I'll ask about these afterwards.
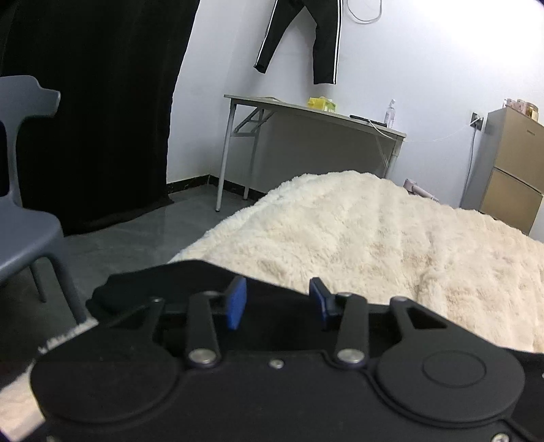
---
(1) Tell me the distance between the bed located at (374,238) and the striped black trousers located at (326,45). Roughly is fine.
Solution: approximately 1422 mm
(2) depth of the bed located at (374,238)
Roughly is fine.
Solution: approximately 342 mm
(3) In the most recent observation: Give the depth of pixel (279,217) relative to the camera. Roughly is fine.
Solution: approximately 312 mm
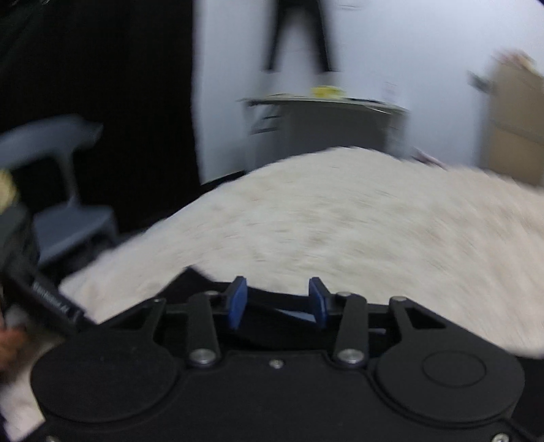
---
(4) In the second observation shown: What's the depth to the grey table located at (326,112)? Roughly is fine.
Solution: approximately 1619 mm
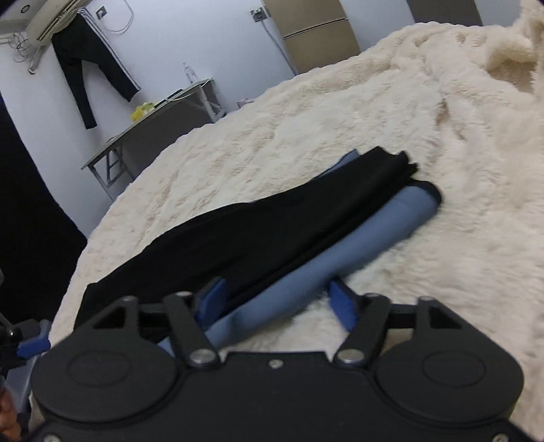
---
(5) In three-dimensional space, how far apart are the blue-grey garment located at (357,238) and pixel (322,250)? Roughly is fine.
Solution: approximately 25 mm
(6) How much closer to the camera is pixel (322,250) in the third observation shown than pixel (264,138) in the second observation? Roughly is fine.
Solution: 1835 mm
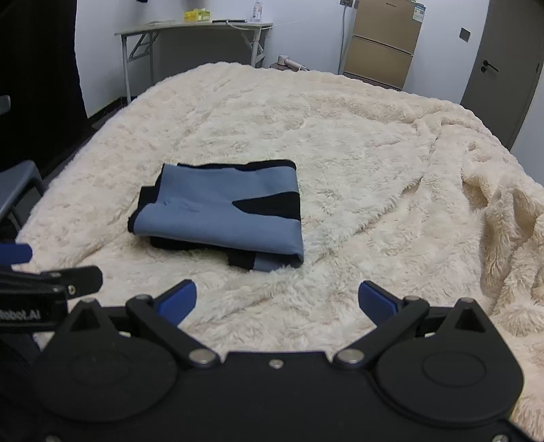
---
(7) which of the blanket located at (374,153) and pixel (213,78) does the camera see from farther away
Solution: pixel (213,78)
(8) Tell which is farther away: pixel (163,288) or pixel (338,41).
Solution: pixel (338,41)
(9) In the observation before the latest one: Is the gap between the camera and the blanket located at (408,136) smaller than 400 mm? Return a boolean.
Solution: true
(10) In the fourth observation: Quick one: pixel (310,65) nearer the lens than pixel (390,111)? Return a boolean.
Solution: false
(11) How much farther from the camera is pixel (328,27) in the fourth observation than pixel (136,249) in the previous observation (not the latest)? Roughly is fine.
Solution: 947 mm
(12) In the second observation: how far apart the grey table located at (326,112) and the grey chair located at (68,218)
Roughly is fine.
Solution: approximately 1616 mm
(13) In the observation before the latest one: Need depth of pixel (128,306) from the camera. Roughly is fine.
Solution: approximately 70 mm
